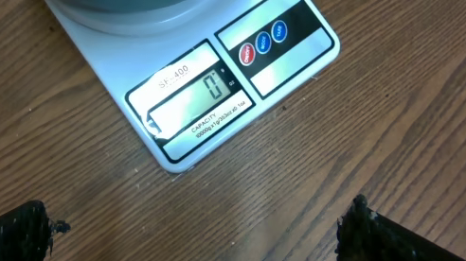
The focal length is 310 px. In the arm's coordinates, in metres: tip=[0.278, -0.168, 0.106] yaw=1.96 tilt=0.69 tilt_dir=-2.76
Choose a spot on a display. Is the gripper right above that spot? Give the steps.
Display: pixel (206, 91)
Spot straight below the gripper: (197, 200)
Error right in the image ≈ 0.005 m
Error up in the image ≈ 0.070 m
Image right, in the arm's axes = (cos(yaw), sin(yaw)) = (cos(1.96), sin(1.96)) = (-0.379, 0.925)
Image up, in the arm's axes = (-sin(yaw), cos(yaw)) = (-0.925, -0.379)
Move = error right × image right + error up × image up = 0.005 × (-0.379, 0.925) + 0.070 × (-0.925, -0.379) = (-0.067, -0.022) m
Goal = tip + move = (0.278, -0.168) + (-0.067, -0.022) = (0.211, -0.190) m
Distance to move = √((-0.067)² + (-0.022)²) = 0.071 m
Lined up (within 0.02 m)? 0.071 ≥ 0.02, so no
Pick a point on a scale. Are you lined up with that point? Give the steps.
Scale: pixel (198, 61)
Spot straight below the gripper: (197, 200)
Error right in the image ≈ -0.001 m
Error up in the image ≈ 0.090 m
Image right, in the arm's axes = (cos(yaw), sin(yaw)) = (cos(1.96), sin(1.96)) = (-0.379, 0.925)
Image up, in the arm's axes = (-sin(yaw), cos(yaw)) = (-0.925, -0.379)
Move = error right × image right + error up × image up = -0.001 × (-0.379, 0.925) + 0.090 × (-0.925, -0.379) = (-0.083, -0.035) m
Goal = tip + move = (0.278, -0.168) + (-0.083, -0.035) = (0.195, -0.203) m
Distance to move = √((-0.083)² + (-0.035)²) = 0.090 m
Lined up (within 0.02 m)? 0.090 ≥ 0.02, so no
